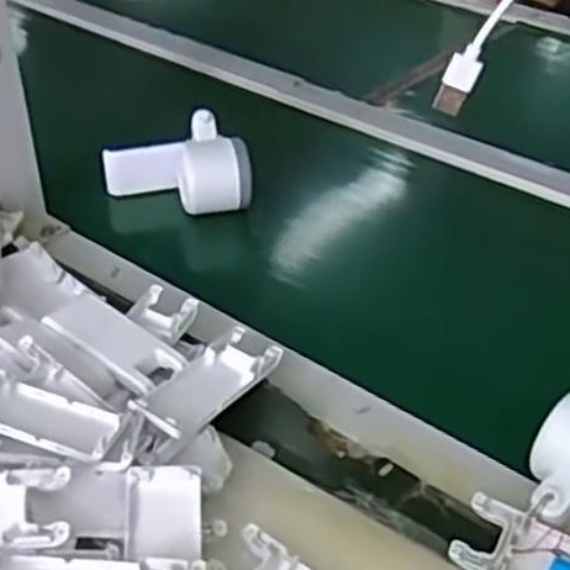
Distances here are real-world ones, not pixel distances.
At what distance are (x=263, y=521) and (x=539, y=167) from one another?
528 millimetres

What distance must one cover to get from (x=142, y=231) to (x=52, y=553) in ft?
1.33

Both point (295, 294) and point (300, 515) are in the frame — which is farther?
point (295, 294)

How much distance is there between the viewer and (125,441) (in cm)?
48.0

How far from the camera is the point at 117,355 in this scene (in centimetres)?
55.3

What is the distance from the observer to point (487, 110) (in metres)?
0.97

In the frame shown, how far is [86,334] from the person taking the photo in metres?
0.57

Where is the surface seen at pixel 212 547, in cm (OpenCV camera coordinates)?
(-3.7, 13.5, 45.4)

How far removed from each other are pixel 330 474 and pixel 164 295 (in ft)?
0.57

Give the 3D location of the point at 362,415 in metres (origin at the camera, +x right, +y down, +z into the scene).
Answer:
(0.048, 0.082, 0.562)

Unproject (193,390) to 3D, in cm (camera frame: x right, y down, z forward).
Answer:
(-5.5, 6.3, 53.3)

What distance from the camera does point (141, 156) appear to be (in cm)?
76.1

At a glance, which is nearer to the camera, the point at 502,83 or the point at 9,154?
the point at 9,154

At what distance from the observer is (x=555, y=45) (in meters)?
0.95

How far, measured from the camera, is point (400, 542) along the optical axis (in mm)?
474

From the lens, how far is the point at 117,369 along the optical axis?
54.8cm

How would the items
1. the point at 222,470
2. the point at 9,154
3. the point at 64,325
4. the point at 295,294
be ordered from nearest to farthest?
the point at 222,470
the point at 64,325
the point at 9,154
the point at 295,294

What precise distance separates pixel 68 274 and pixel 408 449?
0.28 meters

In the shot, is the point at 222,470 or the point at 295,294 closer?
the point at 222,470

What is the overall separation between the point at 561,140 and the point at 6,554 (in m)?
0.73

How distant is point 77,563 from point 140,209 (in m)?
0.41

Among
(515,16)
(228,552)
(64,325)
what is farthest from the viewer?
(515,16)

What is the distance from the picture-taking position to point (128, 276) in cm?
68.1
